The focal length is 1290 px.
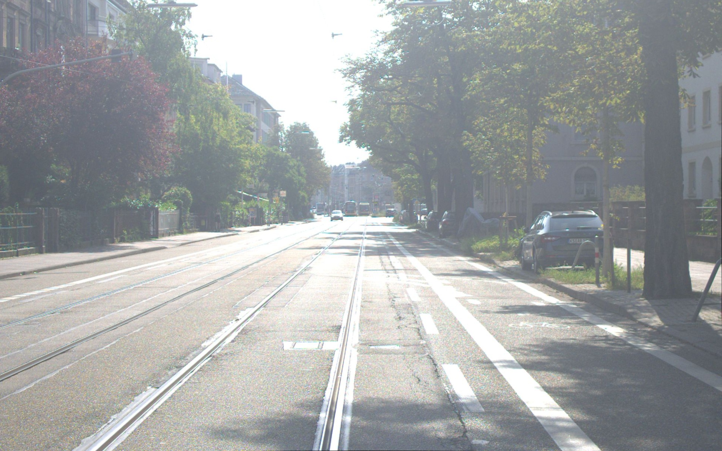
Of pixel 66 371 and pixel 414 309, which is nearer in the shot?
pixel 66 371

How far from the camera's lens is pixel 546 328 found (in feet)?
59.3

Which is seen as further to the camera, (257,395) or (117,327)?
(117,327)

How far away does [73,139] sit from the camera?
52.6m

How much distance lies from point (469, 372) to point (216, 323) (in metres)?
6.56

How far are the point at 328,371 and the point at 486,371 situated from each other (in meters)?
1.59

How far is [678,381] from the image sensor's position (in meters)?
12.4

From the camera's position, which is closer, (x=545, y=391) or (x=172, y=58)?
(x=545, y=391)

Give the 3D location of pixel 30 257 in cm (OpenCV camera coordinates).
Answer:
(-1073, 118, 4207)

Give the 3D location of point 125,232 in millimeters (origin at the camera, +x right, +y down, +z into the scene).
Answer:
(-10567, 531, 58380)

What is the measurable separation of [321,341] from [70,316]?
231 inches

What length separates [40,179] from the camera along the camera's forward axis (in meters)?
63.3

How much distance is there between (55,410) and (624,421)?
4490 mm

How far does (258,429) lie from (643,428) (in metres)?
2.94

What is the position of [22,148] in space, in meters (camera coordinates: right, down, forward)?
(-13.81, -2.96, 52.94)

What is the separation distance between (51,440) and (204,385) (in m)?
2.86

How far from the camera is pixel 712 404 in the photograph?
434 inches

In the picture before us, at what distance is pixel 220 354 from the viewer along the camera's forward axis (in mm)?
14406

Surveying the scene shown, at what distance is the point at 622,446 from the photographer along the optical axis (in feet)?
29.4

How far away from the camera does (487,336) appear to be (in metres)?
16.8

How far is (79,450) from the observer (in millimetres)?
8590

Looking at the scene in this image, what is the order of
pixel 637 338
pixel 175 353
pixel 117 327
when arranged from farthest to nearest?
pixel 117 327, pixel 637 338, pixel 175 353

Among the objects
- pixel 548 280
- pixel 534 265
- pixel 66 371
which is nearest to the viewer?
pixel 66 371
